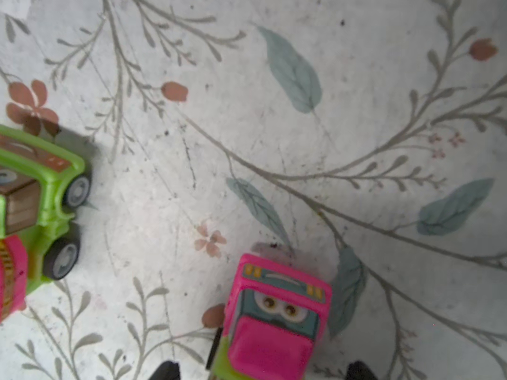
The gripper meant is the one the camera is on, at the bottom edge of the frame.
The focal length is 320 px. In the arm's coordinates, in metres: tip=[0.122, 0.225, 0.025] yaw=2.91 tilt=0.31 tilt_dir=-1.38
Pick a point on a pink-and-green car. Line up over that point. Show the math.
Pink-and-green car: pixel (0, 242)
Spot straight below the gripper: (260, 379)
Offset right in the picture: about -0.068 m
Offset up in the picture: about 0.040 m
Picture right, in the arm's axes = (cos(yaw), sin(yaw)) = (cos(2.91), sin(2.91)) = (-0.973, 0.230)
Picture up, in the arm's axes = (-sin(yaw), cos(yaw)) = (-0.230, -0.973)
Move = offset right * picture right + offset up * picture up = -0.068 * (-0.973, 0.230) + 0.040 * (-0.230, -0.973) = (0.057, -0.055) m
New position = tip + move = (0.122, 0.225) + (0.057, -0.055) = (0.179, 0.170) m
Distance to move = sqrt(0.057^2 + (-0.055)^2) = 0.079 m
Lined up before moving (within 0.02 m)? 0.079 >= 0.02, so no
